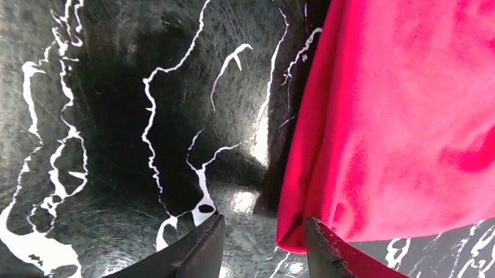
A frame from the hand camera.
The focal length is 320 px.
my fingertips and the red cloth at <410, 146>: how far apart? Use mm. Answer in a sentence.
Answer:
I'd put it at 88 mm.
